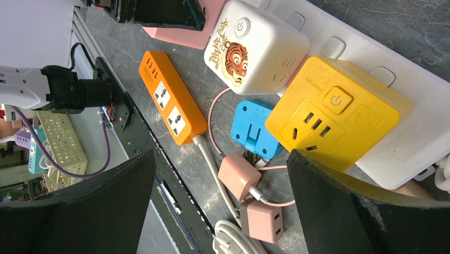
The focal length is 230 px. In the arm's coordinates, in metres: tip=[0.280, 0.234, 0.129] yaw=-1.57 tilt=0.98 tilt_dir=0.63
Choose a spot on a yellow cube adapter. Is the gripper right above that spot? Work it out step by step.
Yellow cube adapter: pixel (338, 110)
Going straight down, the gripper lands at: (299, 131)
Offset right in the picture ≈ 0.061 m
Offset up in the picture ≈ 0.029 m
Picture right, in the arm's axes = (cos(yaw), sin(yaw)) = (cos(-1.57), sin(-1.57)) = (0.001, -1.000)
Picture up, in the arm's axes = (-sin(yaw), cos(yaw)) = (1.000, 0.001)
Move = offset right × picture right + offset up × picture up = 0.061 × (0.001, -1.000) + 0.029 × (1.000, 0.001) = (0.029, -0.061) m
Target = tip + move = (0.280, 0.234) + (0.029, -0.061) = (0.309, 0.173) m
Distance to move = √(0.029² + (-0.061)²) = 0.068 m
Lined up (within 0.02 m)? 0.068 ≥ 0.02, so no
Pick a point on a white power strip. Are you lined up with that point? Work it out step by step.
White power strip: pixel (414, 145)
Going straight down, the gripper lands at: (299, 131)
Offset right in the picture ≈ 0.095 m
Offset up in the picture ≈ 0.004 m
Picture right, in the arm's axes = (cos(yaw), sin(yaw)) = (cos(-1.57), sin(-1.57)) = (0.001, -1.000)
Picture up, in the arm's axes = (-sin(yaw), cos(yaw)) = (1.000, 0.001)
Move = offset right × picture right + offset up × picture up = 0.095 × (0.001, -1.000) + 0.004 × (1.000, 0.001) = (0.004, -0.095) m
Target = tip + move = (0.280, 0.234) + (0.004, -0.095) = (0.284, 0.139) m
Distance to move = √(0.004² + (-0.095)²) = 0.095 m
Lined up (within 0.02 m)? 0.095 ≥ 0.02, so no
